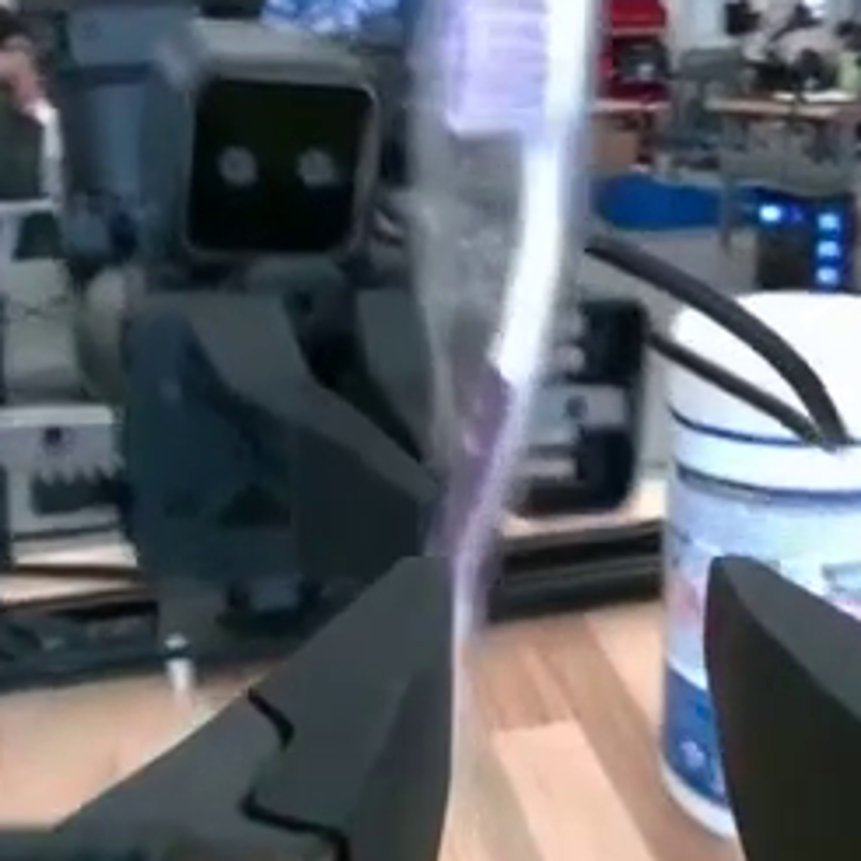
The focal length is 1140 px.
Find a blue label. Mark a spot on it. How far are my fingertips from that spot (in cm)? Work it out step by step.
Where the fingertips would meet: pixel (582, 600), depth ≈ 10.9 cm
Blue label: pixel (694, 768), depth ≈ 47.9 cm
Ahead = object depth - fingertip depth = 47.9 - 10.9 = 37.0 cm
Right of the fingertips ≈ 8.3 cm
Down from the fingertips ≈ 13.4 cm
Total distance = sqrt(ahead^2 + right^2 + down^2) = sqrt(37.0^2 + 8.3^2 + 13.4^2) = 40.2 cm
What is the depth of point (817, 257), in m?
4.969
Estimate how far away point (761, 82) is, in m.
5.332
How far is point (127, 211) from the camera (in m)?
0.307
